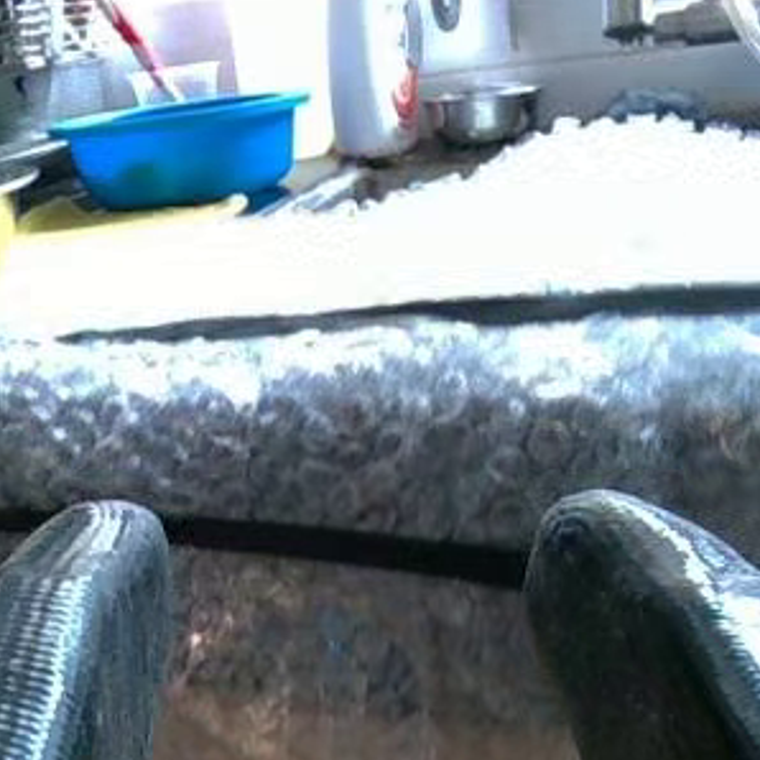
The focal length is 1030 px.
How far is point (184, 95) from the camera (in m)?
0.781
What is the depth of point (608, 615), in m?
0.083
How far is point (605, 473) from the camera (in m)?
0.227
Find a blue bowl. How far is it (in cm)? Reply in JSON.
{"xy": [126, 161], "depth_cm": 60.7}
